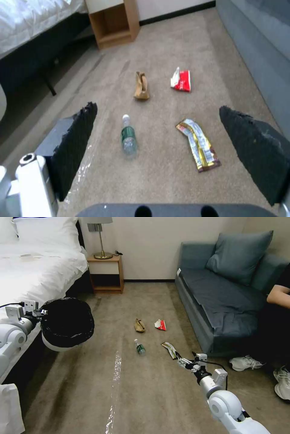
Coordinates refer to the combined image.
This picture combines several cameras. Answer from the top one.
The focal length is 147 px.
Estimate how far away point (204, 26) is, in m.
1.260
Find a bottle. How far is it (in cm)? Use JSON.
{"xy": [128, 140], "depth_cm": 55.8}
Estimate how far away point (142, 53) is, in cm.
122.4
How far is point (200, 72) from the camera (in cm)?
83.4
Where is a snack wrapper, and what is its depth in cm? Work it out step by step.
Position in the image: (198, 145)
Opposite edges: (190, 148), (208, 139)
Size in the image = √((208 - 190)² + (148 - 139)²) = 20 px
True size ≈ 7.0 cm
Distance = focal length × true size / size in the image = 147 × 7.0 / 20 = 51.5 cm
